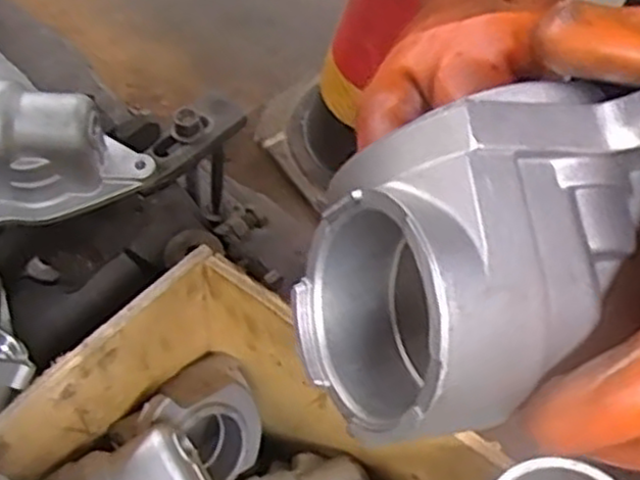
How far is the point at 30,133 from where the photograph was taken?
501 mm

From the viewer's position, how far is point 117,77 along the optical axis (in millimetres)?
1217

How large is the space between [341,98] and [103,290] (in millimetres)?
493

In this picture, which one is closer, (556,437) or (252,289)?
(556,437)

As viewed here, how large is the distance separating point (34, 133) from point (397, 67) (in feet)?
1.014

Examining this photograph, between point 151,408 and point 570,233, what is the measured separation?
0.394 meters

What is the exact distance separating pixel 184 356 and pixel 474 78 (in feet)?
1.398

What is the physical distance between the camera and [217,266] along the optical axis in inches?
20.49

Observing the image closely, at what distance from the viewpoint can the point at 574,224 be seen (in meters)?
0.221

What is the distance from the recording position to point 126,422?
0.586 m

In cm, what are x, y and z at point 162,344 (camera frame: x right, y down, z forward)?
(-12.3, 8.2, 57.2)

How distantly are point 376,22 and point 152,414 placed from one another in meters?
0.570

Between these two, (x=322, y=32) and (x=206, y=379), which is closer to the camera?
(x=206, y=379)

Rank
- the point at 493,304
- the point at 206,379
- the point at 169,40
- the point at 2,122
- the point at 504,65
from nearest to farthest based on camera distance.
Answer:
the point at 493,304
the point at 504,65
the point at 2,122
the point at 206,379
the point at 169,40

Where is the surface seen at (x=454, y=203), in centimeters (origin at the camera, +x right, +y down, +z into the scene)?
(3.5, -1.0, 20.6)

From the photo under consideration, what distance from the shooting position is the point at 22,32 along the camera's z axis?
1077 mm

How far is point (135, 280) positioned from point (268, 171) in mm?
491

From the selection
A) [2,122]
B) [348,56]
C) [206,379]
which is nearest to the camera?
[2,122]

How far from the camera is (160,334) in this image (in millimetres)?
557

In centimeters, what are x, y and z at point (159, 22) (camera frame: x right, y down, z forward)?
(-29.0, -39.3, 131.2)

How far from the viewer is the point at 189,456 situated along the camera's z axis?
1.669 feet

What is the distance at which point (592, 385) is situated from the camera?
202 millimetres
